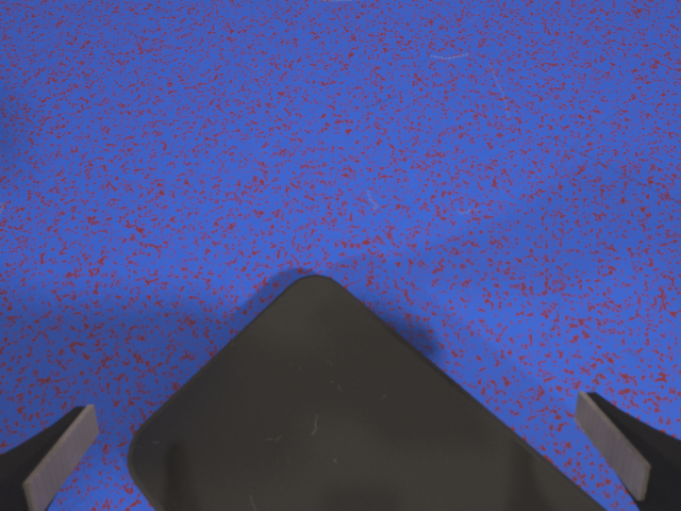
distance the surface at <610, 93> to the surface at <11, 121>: 21 cm
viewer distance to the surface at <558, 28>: 19 cm
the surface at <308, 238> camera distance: 15 cm
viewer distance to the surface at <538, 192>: 16 cm
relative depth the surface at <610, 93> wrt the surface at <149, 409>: 4 cm
